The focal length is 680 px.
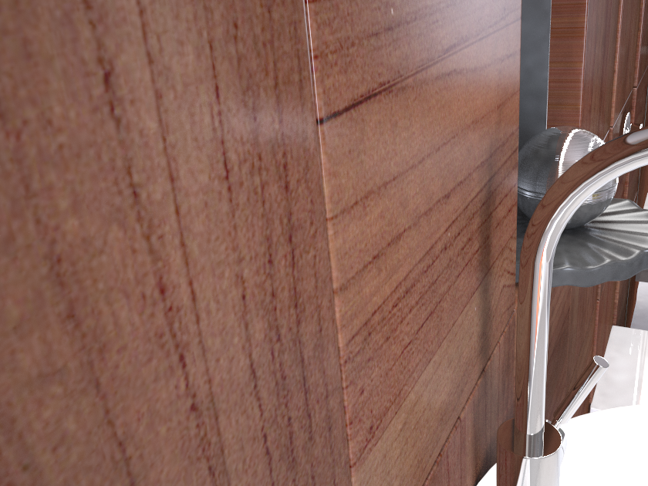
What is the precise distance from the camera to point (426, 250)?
37 centimetres

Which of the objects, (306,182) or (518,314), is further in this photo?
(518,314)

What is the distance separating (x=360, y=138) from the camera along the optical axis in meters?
0.28

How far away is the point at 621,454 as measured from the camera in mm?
594

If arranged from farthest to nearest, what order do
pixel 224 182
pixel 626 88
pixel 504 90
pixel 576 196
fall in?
pixel 626 88 → pixel 504 90 → pixel 576 196 → pixel 224 182

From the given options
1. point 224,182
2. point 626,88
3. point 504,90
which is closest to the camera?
point 224,182

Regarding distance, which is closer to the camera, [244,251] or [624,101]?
[244,251]

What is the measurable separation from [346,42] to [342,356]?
13cm

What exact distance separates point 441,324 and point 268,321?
0.20 meters

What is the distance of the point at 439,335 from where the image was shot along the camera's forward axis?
1.34ft

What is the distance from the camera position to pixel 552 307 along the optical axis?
780 millimetres

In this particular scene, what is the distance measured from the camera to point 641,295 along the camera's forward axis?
1.81m

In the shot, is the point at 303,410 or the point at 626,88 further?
the point at 626,88

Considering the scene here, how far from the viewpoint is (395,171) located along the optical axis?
319 mm

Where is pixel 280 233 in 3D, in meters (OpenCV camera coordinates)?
(-0.01, 0.00, 0.23)

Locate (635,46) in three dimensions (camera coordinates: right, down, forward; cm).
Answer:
(59, -37, 129)

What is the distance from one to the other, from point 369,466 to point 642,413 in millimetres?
359

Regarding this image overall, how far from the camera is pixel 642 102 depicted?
1.53 metres

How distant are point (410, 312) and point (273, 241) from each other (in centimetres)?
15

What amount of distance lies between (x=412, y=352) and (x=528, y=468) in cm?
14

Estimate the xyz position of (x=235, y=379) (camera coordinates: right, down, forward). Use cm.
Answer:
(-3, 4, 22)

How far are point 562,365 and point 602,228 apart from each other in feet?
0.97

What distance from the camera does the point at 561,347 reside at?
886 millimetres
